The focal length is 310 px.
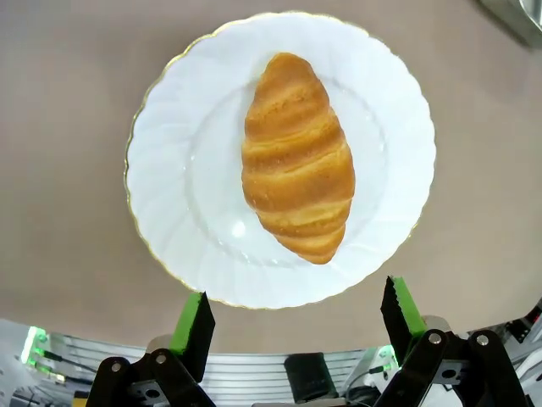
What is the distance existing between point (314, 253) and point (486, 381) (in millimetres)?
152

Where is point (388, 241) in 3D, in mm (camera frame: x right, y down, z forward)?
(99, 28, 245)

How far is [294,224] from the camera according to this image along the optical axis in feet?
0.60

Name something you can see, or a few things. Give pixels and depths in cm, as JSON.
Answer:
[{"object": "golden-brown croissant", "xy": [296, 156], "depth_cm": 16.5}, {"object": "round white plate", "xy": [186, 169], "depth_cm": 18.9}]

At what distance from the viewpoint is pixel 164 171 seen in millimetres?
186

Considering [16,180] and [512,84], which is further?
[512,84]

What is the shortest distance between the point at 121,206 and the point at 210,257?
7.6 centimetres

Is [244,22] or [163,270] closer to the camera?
[244,22]

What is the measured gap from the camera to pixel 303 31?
0.16 meters

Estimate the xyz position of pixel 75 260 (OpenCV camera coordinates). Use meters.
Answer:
(-0.162, 0.044, 0.217)

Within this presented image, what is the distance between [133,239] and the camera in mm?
218

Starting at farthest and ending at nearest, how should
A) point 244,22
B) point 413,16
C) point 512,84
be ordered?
point 512,84
point 413,16
point 244,22

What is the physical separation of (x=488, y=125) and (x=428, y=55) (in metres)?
0.10

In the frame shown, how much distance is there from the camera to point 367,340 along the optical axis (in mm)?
339

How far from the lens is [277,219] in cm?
18.3

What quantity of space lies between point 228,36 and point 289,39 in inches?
1.40

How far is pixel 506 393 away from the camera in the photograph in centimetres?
5.8

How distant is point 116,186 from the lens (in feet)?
0.64
